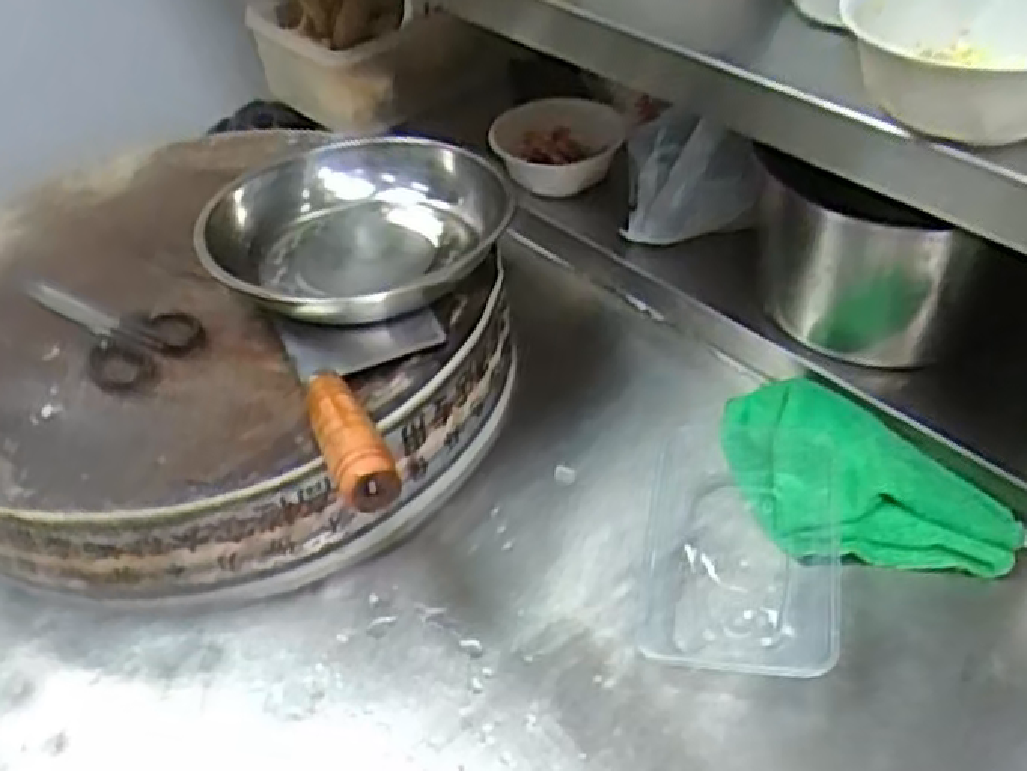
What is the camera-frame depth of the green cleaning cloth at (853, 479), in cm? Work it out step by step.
Edge pixels: (733, 397), (994, 579)
Actual span across the line of sight ~ 19.3 cm
Apparent span = sqrt((994 - 733)**2 + (579 - 397)**2) = 318 px
Focal length ~ 1040 px
Depth = focal length * actual span / apparent span = 1040 * 19.3 / 318 = 63.1 cm
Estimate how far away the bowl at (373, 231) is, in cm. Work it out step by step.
Edge pixels: (209, 272), (507, 179)
Actual span across the line of sight ~ 21.2 cm
Apparent span = sqrt((507 - 209)**2 + (272 - 179)**2) = 312 px
Depth = focal length * actual span / apparent span = 1040 * 21.2 / 312 = 70.7 cm
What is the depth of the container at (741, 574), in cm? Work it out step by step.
Edge pixels: (709, 425), (709, 669)
Actual span across the line of sight ~ 14.5 cm
Apparent span = 669 - 425 = 244 px
Depth = focal length * actual span / apparent span = 1040 * 14.5 / 244 = 61.8 cm
